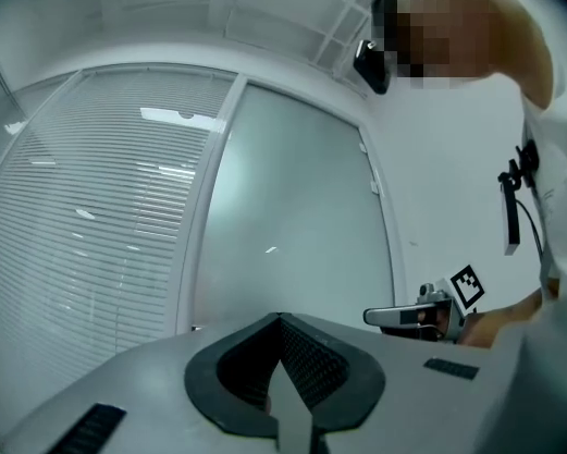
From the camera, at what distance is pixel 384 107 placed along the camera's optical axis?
1.181 meters

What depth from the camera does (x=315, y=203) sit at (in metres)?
0.682

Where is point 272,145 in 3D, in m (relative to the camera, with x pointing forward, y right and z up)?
(0.696, -0.046, 0.367)

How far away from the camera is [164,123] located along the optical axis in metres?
0.483

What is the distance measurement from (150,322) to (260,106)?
1.025 meters

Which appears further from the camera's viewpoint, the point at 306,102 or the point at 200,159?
the point at 306,102

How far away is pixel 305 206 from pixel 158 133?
629 millimetres

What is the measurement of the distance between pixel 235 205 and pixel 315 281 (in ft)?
1.275

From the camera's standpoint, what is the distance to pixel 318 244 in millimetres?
623

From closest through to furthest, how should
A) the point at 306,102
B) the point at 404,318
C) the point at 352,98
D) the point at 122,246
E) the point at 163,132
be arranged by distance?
the point at 404,318, the point at 122,246, the point at 163,132, the point at 306,102, the point at 352,98

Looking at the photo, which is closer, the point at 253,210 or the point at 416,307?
the point at 416,307

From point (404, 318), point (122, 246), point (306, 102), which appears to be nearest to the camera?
point (404, 318)

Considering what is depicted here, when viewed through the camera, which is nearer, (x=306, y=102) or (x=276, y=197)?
(x=276, y=197)

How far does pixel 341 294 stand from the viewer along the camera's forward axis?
23.33 inches

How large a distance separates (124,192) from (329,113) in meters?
1.197

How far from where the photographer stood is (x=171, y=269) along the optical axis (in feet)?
1.194

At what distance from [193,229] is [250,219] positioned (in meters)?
0.196

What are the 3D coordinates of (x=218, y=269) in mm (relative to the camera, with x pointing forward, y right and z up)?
(454, -193, -126)

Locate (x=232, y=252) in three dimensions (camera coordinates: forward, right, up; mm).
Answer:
(490, -159, -77)

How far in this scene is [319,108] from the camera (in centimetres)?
95.2

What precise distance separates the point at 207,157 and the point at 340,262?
0.629 meters

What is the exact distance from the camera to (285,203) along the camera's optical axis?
625mm

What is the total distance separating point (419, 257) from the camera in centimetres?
76.9
